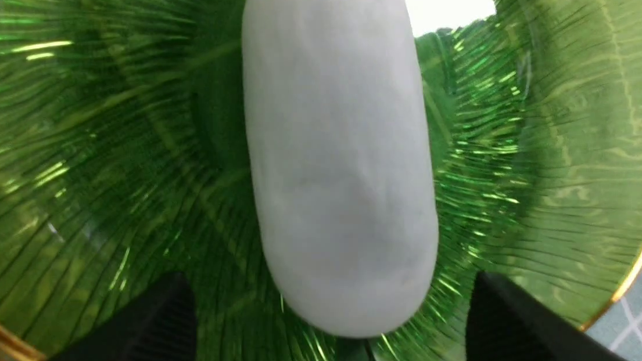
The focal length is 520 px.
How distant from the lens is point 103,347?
0.271 feet

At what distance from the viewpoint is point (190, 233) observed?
0.177 m

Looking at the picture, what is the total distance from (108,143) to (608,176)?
0.638ft

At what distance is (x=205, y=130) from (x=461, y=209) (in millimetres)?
112

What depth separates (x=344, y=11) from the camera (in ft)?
0.499

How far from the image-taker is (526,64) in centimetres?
23.2

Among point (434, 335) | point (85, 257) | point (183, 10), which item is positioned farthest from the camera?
point (434, 335)

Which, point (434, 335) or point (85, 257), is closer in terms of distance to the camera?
point (85, 257)

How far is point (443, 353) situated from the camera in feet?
0.658

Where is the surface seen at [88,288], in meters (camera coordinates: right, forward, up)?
(-0.066, 0.149, -0.031)

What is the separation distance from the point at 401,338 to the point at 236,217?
7.8 cm

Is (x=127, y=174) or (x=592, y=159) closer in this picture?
(x=127, y=174)

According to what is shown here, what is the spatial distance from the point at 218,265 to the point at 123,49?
7.7 cm

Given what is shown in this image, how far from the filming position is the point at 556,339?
0.086 m

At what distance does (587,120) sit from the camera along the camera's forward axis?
22.8 cm

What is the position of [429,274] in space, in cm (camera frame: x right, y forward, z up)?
(3.6, 17.6, -3.2)

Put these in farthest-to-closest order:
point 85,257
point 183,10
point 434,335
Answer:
point 434,335
point 183,10
point 85,257

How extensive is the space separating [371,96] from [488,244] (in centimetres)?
10.5

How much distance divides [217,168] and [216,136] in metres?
0.011

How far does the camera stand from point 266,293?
0.620 feet

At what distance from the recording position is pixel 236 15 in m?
0.188

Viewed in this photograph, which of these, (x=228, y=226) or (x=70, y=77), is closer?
(x=70, y=77)

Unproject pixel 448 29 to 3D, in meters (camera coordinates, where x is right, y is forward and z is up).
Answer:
(0.054, 0.221, 0.064)
